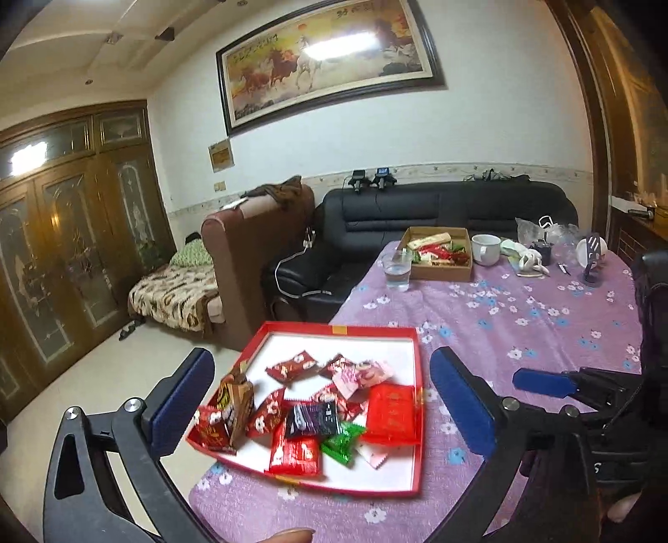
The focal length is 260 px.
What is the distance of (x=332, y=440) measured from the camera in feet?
0.735

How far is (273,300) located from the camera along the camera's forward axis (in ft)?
4.817

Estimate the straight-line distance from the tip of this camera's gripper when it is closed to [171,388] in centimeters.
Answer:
7.7

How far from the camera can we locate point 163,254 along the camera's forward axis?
272.7 centimetres

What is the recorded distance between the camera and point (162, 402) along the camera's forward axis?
69 millimetres

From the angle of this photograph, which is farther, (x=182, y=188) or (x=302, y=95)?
(x=182, y=188)

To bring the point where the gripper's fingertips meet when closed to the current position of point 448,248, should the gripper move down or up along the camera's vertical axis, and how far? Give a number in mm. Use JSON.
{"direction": "up", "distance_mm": 106}

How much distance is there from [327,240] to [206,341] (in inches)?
44.95

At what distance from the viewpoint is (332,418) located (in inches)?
9.42

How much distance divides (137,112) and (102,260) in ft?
6.036

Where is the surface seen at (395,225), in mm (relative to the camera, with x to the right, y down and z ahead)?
(460, -309, 1547)

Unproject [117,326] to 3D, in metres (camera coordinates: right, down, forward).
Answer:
(-2.199, 0.557, 2.107)

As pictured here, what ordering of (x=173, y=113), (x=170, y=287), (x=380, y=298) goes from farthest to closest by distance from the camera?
(x=173, y=113), (x=170, y=287), (x=380, y=298)

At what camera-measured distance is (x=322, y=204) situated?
177.7cm

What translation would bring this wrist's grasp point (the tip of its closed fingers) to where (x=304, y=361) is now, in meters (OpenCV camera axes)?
(-0.024, 0.089, 0.227)

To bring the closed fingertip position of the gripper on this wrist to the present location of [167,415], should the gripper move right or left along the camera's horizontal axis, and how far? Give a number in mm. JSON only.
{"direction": "left", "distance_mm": 53}

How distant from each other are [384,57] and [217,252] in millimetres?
1720

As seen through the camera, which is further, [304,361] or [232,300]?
[232,300]

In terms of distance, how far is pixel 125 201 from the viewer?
2.178 metres

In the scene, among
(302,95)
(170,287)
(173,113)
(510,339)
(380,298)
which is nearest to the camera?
(510,339)

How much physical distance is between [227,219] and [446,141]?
1.466 metres

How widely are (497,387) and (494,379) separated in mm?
16

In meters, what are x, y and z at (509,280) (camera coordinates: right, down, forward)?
(0.434, 0.013, 0.479)

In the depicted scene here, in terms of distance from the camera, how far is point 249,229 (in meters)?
1.321

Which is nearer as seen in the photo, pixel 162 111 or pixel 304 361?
pixel 304 361

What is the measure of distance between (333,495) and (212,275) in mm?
1926

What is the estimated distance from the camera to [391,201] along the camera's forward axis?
1.541m
